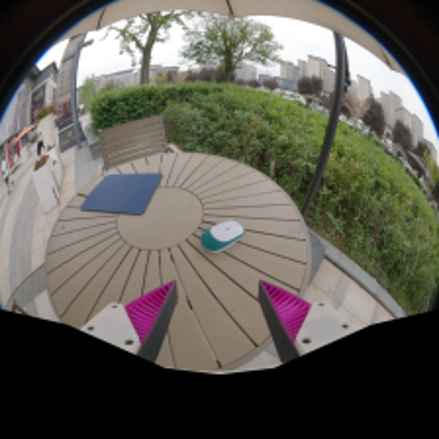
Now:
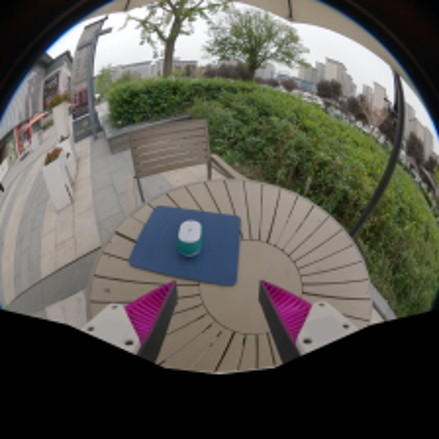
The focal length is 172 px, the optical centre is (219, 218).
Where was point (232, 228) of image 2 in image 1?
[153, 180]
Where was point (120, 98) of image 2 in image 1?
[100, 107]
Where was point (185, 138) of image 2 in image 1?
[144, 132]
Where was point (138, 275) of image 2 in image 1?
[83, 214]
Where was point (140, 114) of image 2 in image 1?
[118, 121]
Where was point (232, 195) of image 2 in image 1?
[163, 162]
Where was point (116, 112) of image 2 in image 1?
[97, 120]
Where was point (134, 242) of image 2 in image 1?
[86, 197]
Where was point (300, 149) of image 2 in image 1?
[263, 137]
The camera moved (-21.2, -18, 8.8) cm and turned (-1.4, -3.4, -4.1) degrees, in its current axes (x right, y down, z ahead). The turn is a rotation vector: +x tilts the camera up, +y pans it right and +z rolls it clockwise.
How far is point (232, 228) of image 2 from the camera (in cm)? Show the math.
In image 1: (153, 180)
Lens distortion: too large to triangulate
Depth by eye ≈ 45.9 cm
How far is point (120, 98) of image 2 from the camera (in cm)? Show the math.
In image 1: (100, 107)
Lens distortion: too large to triangulate
Depth by eye ≈ 194.6 cm
